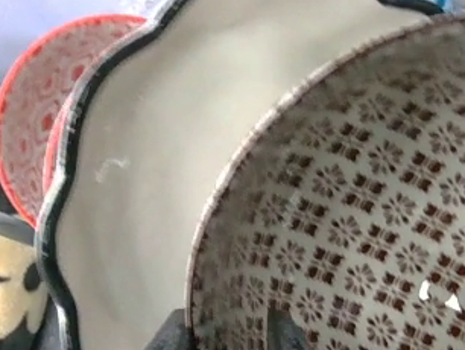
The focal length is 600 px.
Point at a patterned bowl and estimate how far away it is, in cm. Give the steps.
Position in the image: (37, 85)
Edge pixels: (1, 185), (92, 18)
Size in the image = √((92 − 1)² + (185 − 18)²) = 190 px
True size ≈ 8.6 cm
Depth = focal length × true size / size in the image = 600 × 8.6 / 190 = 27.2 cm
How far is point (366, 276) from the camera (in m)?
0.17
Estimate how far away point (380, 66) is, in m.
0.13
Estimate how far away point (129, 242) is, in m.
0.15
